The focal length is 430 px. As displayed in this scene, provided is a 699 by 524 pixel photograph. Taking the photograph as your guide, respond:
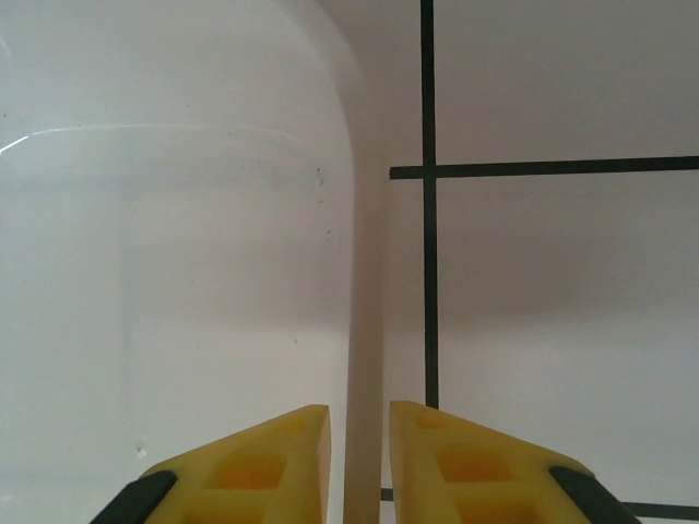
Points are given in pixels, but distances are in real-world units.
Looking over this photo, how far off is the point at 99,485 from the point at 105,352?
0.143 ft

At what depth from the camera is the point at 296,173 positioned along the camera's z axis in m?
0.142

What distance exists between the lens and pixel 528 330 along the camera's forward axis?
128 mm

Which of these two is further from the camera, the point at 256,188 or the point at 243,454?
the point at 256,188

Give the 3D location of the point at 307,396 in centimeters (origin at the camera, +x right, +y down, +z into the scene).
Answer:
(-1.3, 4.1, 13.7)

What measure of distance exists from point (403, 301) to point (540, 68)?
0.083 m

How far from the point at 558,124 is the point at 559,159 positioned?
0.011 m

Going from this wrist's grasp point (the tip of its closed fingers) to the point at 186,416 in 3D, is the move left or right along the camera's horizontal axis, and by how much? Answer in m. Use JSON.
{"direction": "left", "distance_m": 0.054}

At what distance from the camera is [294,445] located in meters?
0.071

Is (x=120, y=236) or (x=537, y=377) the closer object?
(x=537, y=377)

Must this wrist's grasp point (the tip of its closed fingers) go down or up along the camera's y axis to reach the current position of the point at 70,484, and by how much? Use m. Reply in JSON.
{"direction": "down", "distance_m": 0.037}

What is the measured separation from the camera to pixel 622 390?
0.411ft

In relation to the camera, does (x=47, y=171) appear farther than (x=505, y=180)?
Yes

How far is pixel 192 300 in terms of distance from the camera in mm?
144

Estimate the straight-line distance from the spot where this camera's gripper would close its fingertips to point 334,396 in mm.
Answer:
44

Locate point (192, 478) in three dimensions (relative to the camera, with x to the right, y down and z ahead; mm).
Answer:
(-23, 31, 62)

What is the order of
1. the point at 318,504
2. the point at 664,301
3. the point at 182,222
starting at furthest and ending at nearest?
the point at 182,222 > the point at 664,301 > the point at 318,504

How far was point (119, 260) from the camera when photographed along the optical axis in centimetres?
14.9

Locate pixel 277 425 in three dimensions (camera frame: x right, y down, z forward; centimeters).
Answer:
(-1.3, 2.9, 7.9)

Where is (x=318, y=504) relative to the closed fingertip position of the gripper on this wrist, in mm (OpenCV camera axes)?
(-7, 3, -25)

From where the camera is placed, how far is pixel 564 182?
129mm

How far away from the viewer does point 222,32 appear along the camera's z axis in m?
0.145

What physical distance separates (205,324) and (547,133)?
0.403 feet

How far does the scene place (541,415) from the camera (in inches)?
5.04

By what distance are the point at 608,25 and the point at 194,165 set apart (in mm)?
137

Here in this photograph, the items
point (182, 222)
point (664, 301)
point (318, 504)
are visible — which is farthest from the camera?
point (182, 222)

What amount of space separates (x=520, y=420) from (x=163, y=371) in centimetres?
11.3
